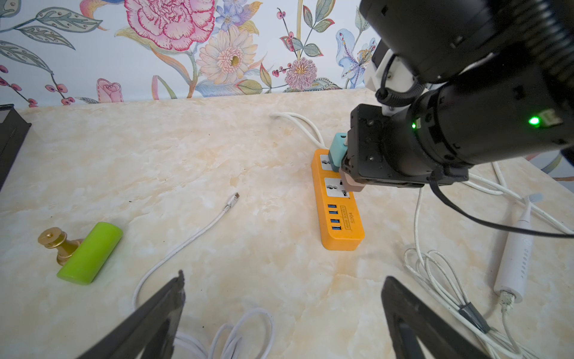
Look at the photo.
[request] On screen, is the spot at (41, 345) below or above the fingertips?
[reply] below
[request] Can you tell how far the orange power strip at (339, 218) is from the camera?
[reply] 0.265 m
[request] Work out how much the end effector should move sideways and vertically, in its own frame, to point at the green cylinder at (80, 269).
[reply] left 0.208 m, down 0.086 m
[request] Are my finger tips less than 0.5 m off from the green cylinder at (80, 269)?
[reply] yes
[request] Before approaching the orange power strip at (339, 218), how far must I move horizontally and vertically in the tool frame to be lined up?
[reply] right 0.073 m, down 0.080 m
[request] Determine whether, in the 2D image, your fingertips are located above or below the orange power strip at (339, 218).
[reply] below
